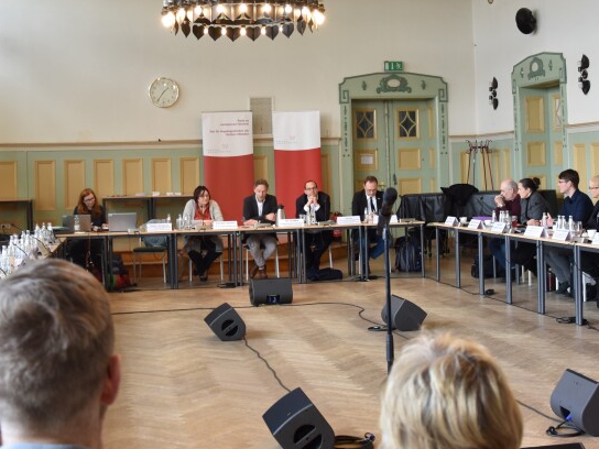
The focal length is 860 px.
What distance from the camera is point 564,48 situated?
1078 centimetres

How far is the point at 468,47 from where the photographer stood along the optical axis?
1330cm

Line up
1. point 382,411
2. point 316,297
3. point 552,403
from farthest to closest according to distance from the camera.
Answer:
point 316,297 → point 552,403 → point 382,411

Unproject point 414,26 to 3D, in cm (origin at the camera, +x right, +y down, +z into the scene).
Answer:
(176, -303, 1312)

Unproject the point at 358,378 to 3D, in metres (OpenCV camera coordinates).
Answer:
(0.37, 0.97, 5.52)

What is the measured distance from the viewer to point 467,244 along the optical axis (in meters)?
11.9

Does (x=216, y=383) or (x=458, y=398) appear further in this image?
(x=216, y=383)

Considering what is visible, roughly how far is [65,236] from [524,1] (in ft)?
22.5

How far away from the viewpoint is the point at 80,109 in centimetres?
1234

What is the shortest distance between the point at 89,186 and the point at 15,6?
277 centimetres

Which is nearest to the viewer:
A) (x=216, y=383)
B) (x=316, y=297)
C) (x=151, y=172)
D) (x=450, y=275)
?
(x=216, y=383)

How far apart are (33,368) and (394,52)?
12.3 metres

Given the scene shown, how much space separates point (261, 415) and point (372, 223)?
17.8 feet

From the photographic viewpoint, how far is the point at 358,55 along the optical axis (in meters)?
12.9

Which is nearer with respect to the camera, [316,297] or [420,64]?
[316,297]

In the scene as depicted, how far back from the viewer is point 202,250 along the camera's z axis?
34.3 feet

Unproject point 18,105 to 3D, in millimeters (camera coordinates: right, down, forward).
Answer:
(-3988, -1695, 12174)

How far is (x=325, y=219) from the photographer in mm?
10461

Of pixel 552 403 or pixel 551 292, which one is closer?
pixel 552 403

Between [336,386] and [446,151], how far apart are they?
849 centimetres

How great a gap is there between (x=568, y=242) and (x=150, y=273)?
6.26 meters

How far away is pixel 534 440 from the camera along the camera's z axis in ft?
13.7

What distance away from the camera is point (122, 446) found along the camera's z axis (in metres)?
4.28
